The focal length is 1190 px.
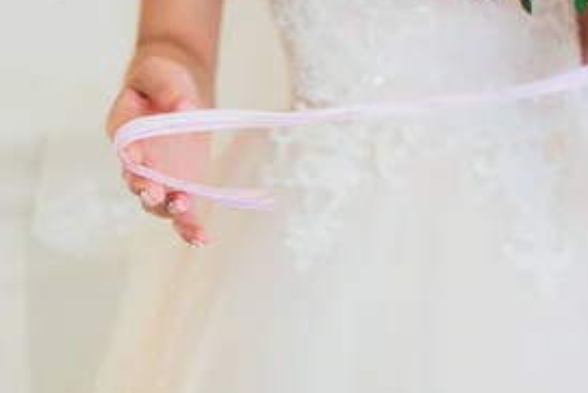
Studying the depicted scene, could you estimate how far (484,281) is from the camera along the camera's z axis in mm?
931

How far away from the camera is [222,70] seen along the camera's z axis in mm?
1454

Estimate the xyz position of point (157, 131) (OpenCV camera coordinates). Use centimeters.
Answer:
(-9, -4, 81)

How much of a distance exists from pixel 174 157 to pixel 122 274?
824mm

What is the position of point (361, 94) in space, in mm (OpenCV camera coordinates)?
(55, -84, 991)

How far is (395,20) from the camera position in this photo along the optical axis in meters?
0.97

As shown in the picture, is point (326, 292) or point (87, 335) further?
point (87, 335)

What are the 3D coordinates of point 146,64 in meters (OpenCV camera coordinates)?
(-0.11, -0.10, 0.90)

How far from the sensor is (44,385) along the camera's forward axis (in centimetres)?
163

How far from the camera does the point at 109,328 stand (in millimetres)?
1706

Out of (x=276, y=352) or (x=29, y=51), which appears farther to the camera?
(x=29, y=51)

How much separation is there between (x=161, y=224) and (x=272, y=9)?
29 cm

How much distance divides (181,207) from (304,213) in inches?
6.6

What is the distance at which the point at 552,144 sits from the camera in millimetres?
964

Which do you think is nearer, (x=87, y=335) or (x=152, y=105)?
(x=152, y=105)

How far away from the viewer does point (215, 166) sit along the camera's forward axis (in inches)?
43.7

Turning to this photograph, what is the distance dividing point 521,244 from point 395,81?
0.17 metres

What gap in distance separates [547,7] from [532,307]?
237 mm

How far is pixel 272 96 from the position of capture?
1359 millimetres

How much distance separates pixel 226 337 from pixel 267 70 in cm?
49

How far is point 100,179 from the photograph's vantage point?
1.47 meters
